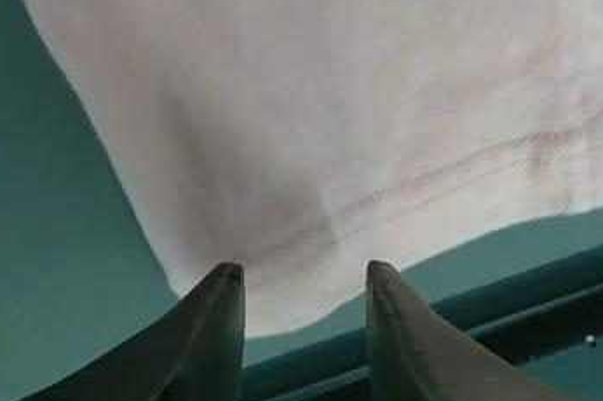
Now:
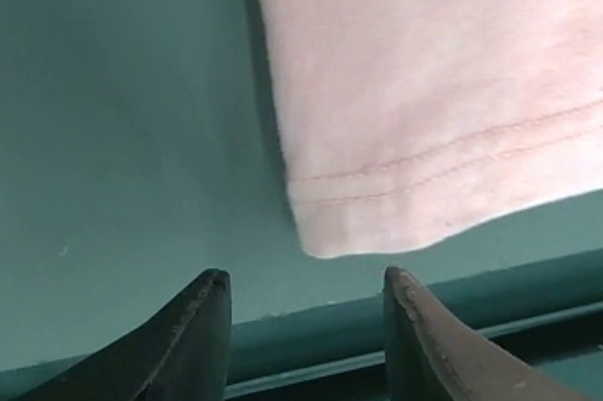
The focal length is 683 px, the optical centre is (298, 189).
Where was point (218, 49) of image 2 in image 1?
[69, 174]
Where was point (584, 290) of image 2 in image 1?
[513, 304]
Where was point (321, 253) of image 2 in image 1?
hidden
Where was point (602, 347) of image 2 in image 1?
[538, 355]
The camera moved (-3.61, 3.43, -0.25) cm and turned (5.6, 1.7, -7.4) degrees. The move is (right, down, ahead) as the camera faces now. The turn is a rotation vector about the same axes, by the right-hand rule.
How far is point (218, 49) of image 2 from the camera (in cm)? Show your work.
In image 1: (69, 174)
Lens distortion: small
Corrected for the turn = (69, 174) rotated by (-5.6, -1.7, 7.4) degrees = (46, 210)
Disparity in x = 46 - 218 = -172 px
Pixels from centre = 46 - 298 = -252 px
Depth = (focal length * move right - pixels from centre * move ahead) / disparity = (683 * (-3.61) - (-252) * (-0.25)) / (-172) = (-2465.63 - 63) / (-172) = -2528.63 / (-172) = 14.7 cm
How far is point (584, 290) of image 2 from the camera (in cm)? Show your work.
In image 1: (513, 304)
Lens distortion: small
Corrected for the turn = (513, 304) rotated by (-5.6, -1.7, 7.4) degrees = (475, 399)
Disparity in x = 475 - 584 = -109 px
Pixels from centre = 475 - 298 = 177 px
Depth = (focal length * move right - pixels from centre * move ahead) / disparity = (683 * (-3.61) - 177 * (-0.25)) / (-109) = (-2465.63 - (-44.25)) / (-109) = -2421.38 / (-109) = 22.2 cm
